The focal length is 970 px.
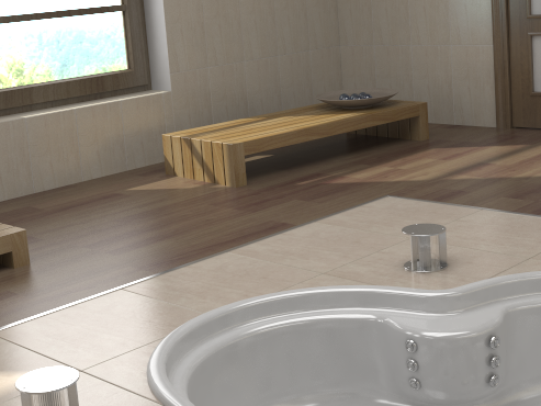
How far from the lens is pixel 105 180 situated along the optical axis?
524 cm

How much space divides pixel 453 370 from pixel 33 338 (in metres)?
1.26

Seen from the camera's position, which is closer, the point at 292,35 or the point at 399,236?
the point at 399,236

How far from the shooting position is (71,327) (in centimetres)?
305

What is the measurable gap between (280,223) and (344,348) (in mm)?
1039

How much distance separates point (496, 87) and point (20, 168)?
282 centimetres

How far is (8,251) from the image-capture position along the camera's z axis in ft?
12.1

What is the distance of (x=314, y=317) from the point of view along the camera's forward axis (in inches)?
123

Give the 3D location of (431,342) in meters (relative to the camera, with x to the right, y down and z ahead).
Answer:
(0.47, 0.41, 2.92)

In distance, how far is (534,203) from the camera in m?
4.09

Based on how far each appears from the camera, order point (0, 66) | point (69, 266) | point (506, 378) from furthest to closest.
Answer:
point (0, 66)
point (69, 266)
point (506, 378)

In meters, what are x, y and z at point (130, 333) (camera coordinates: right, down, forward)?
(-0.42, 0.39, 2.96)

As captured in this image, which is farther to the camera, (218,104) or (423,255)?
(218,104)

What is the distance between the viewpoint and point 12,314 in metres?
3.21

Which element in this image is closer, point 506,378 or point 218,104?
point 506,378

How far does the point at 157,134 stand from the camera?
559 cm

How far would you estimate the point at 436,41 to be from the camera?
6.07 meters

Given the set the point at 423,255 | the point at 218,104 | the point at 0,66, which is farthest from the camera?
the point at 218,104

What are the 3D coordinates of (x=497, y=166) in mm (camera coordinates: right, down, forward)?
(1126, -184, 4848)

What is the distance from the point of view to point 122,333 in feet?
9.74

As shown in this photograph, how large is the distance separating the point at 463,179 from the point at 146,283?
185cm

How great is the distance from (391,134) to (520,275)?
2.78 meters

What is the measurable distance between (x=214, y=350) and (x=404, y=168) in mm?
2280
